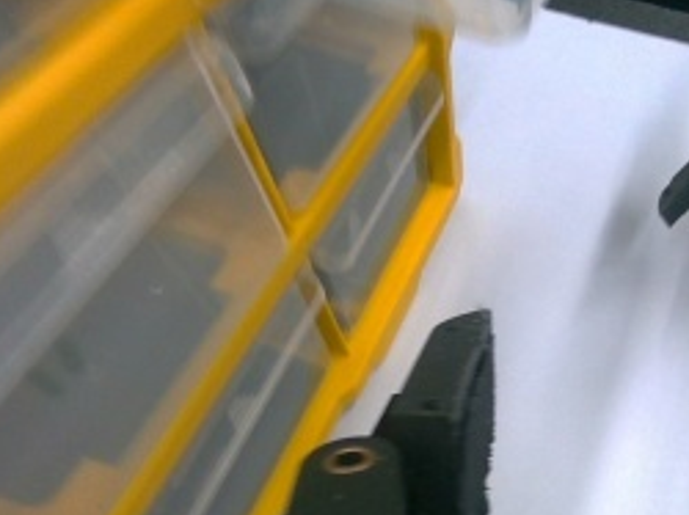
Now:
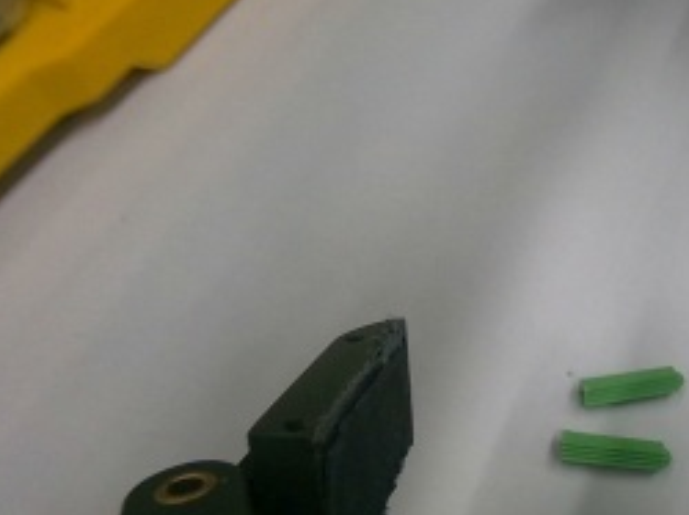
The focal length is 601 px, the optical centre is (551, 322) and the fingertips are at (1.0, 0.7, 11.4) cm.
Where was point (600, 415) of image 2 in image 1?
out of view
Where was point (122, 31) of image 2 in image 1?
[372, 358]
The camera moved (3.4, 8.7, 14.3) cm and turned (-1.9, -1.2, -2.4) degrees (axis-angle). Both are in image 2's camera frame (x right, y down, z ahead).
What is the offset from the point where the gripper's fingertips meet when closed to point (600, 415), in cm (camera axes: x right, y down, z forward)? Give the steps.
Match in image 1: out of view, so can't triangulate
Depth by eye ≈ 14.7 cm
Right of the camera = (x − centre x) × depth ÷ focal length = (600 − 551) × 14.7 ÷ 601 = 1.2 cm
Down from the camera = (y − centre y) × depth ÷ focal length = (415 − 322) × 14.7 ÷ 601 = 2.3 cm
From the fingertips = (right, down, depth) − fingertips = (1.2, 2.3, 14.7) − (1.0, 0.7, 11.4) = (0.2, 1.6, 3.3) cm
Between the fingers? no
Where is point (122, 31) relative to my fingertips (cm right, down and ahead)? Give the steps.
Match in image 1: (372, 358)
Lens distortion: small
Corrected for the turn = (372, 358) rotated by (1.9, 1.2, 2.4) degrees = (385, 331)
Parallax in y = 331 − 31 = 300 px
Pixels from centre = 331 − 322 = 9 px
Depth = (focal length × move down − pixels from centre × move ahead) ÷ parallax = (601 × 8.7 − 9 × 14.3) ÷ 300 = (5228.7 − 128.7) ÷ 300 = 5100 ÷ 300 = 17.0 cm
Right of the camera ≈ -12.3 cm
Down from the camera ≈ -8.4 cm
From the fingertips = (right, down, depth) − fingertips = (-12.3, -8.4, 17.0) − (1.0, 0.7, 11.4) = (-13.3, -9.1, 5.6) cm
Between the fingers? no
